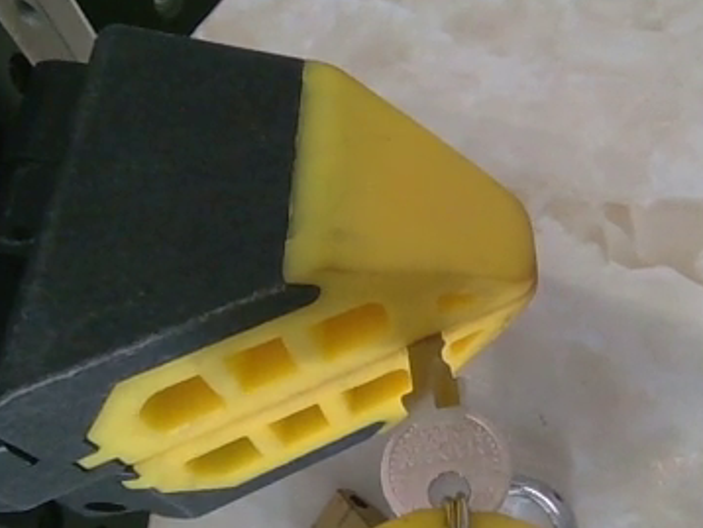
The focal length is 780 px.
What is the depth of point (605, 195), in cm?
26.1
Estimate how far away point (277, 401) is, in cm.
10.2
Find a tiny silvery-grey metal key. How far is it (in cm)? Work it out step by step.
Pixel: (442, 454)
Edge pixels: (382, 464), (510, 456)
Apparent span = sqrt((510 - 382)**2 + (464 - 456)**2) = 128 px
True span ~ 1.7 cm
Depth = focal length * true span / apparent span = 780 * 1.7 / 128 = 10.4 cm
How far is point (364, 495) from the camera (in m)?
0.266
